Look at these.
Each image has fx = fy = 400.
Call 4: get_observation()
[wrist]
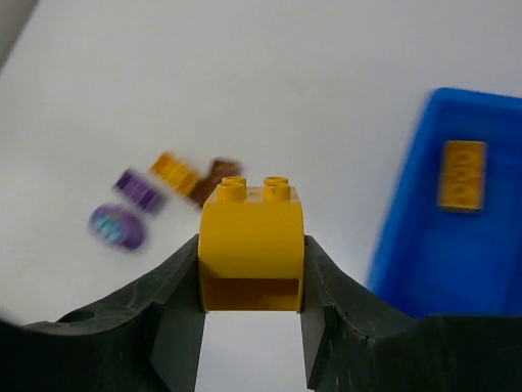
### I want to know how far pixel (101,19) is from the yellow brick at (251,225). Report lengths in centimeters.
Approx. 65 cm

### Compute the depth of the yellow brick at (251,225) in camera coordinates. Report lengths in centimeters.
Approx. 12 cm

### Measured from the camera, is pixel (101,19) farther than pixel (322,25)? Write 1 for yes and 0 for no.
1

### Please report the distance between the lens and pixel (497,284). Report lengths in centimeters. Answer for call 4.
Approx. 34 cm

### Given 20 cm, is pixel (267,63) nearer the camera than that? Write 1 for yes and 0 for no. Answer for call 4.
0

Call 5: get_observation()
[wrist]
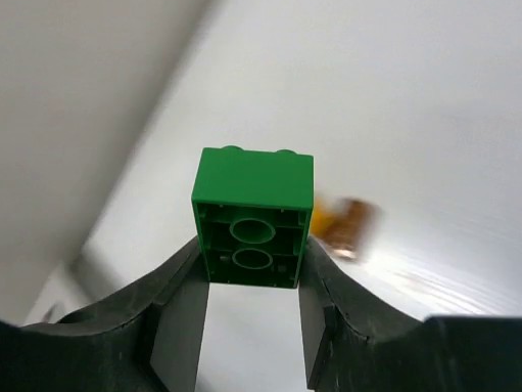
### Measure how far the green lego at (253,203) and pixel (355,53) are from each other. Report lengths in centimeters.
Approx. 45 cm

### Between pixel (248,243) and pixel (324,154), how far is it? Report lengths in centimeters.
Approx. 36 cm

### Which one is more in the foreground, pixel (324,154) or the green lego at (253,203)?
The green lego at (253,203)

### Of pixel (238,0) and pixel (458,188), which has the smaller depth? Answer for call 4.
Pixel (458,188)

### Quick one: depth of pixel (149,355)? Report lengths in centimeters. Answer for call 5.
Approx. 7 cm

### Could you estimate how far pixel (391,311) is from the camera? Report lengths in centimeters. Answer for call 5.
Approx. 8 cm

